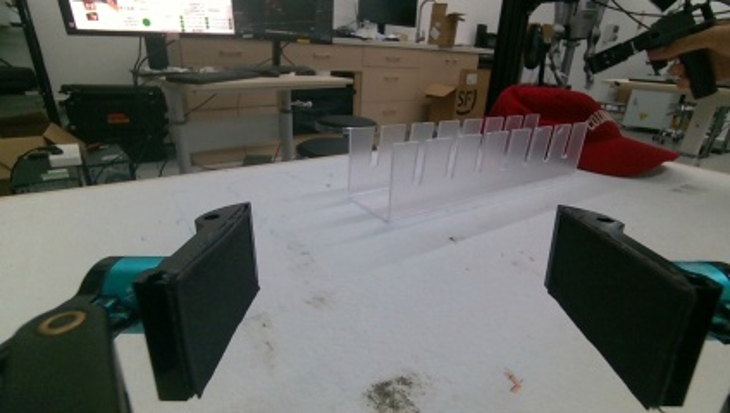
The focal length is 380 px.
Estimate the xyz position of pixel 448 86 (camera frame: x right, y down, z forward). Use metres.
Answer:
(0.706, -1.018, 3.167)

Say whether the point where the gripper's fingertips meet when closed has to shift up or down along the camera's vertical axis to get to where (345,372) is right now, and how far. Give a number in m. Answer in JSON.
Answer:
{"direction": "down", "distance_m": 0.069}

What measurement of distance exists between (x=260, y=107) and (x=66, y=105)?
1.184 m

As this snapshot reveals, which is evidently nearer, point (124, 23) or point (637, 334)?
point (637, 334)

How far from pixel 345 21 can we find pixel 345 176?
9.960ft

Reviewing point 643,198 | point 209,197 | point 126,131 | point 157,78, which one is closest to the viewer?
point 209,197

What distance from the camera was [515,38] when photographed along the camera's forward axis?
61.03 inches

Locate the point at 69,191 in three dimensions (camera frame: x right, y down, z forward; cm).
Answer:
(-28.1, -1.4, 35.2)

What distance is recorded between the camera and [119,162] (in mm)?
1481

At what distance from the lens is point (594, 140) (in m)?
0.520

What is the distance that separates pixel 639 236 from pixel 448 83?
3211 mm

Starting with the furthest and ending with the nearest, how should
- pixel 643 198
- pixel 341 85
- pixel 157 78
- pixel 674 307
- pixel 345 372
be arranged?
pixel 341 85 > pixel 157 78 > pixel 643 198 > pixel 345 372 > pixel 674 307

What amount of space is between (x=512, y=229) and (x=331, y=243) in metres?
0.157

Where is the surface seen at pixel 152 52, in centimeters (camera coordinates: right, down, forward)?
(-90.8, -65.9, 158.2)

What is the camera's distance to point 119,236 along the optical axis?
28.0 cm

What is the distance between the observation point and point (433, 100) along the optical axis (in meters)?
3.253

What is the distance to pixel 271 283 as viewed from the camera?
23.3cm

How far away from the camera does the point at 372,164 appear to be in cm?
36.8

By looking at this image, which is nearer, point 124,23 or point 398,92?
point 124,23

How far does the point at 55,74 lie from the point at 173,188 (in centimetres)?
300.2

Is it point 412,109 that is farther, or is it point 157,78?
point 412,109

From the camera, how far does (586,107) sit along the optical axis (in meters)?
0.545

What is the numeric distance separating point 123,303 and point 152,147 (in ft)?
9.183

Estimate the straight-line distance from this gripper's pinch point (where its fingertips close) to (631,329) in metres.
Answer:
0.061

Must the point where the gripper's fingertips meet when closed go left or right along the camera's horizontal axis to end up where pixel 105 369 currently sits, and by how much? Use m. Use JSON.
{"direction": "left", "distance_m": 0.043}

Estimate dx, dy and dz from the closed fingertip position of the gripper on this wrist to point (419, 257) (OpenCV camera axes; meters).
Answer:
(0.030, 0.029, 0.158)

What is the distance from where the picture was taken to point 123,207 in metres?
0.326
